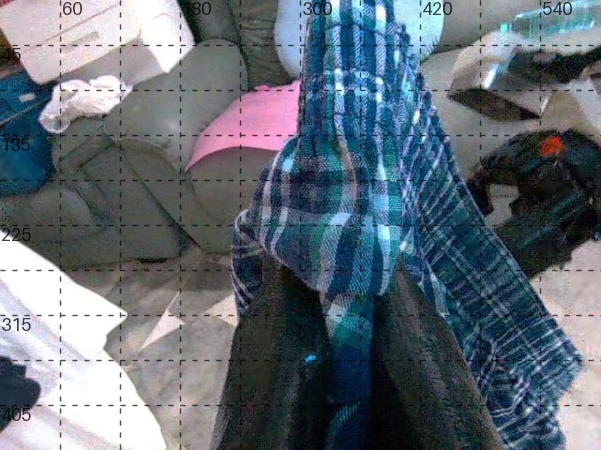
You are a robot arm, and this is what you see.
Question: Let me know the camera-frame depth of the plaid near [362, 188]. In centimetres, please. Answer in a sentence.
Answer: That's 6.6 centimeters.

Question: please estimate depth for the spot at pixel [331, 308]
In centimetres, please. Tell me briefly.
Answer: Depth: 6.2 centimeters.

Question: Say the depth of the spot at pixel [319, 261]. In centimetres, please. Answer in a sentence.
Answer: It's roughly 6.2 centimeters from the lens.

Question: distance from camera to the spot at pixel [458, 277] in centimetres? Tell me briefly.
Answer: Close to 15.2 centimeters.

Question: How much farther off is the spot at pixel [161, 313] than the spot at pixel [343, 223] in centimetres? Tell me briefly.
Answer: Around 106.8 centimeters deeper.

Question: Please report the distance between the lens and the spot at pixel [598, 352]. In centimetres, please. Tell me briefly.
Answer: Around 78.1 centimeters.

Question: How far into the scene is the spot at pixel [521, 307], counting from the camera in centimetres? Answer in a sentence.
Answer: It's about 15.8 centimeters away.

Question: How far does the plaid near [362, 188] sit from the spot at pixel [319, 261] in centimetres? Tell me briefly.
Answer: Looks like 1.5 centimeters.

